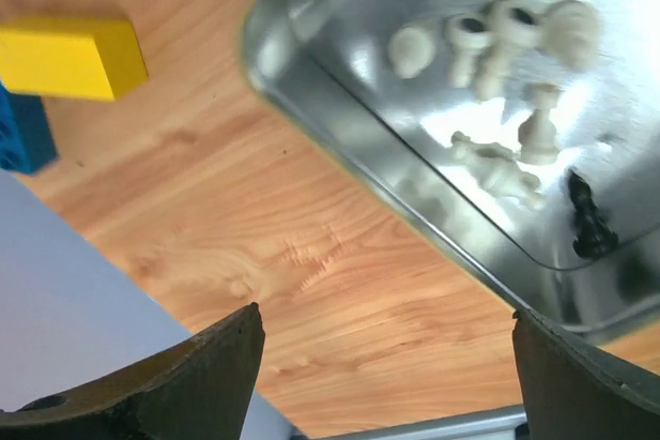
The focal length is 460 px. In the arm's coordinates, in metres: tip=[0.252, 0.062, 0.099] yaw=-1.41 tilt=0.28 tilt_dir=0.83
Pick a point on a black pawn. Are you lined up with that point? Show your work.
Black pawn: at (596, 241)
Going straight down, the gripper lands at: (422, 183)
Offset right in the picture ≈ 0.082 m
Offset up in the picture ≈ -0.016 m
Picture right, in the arm's axes = (cos(yaw), sin(yaw)) = (cos(-1.41), sin(-1.41)) = (0.160, -0.987)
Picture up, in the arm's axes = (-sin(yaw), cos(yaw)) = (0.987, 0.160)
Move = offset right · picture right + offset up · picture up = 0.082 · (0.160, -0.987) + (-0.016) · (0.987, 0.160) = (-0.003, -0.083) m
New position = tip + move = (0.252, 0.062) + (-0.003, -0.083) = (0.249, -0.021) m
Distance to move = √((-0.003)² + (-0.083)²) = 0.083 m
Lined up (within 0.02 m)? 0.083 ≥ 0.02, so no
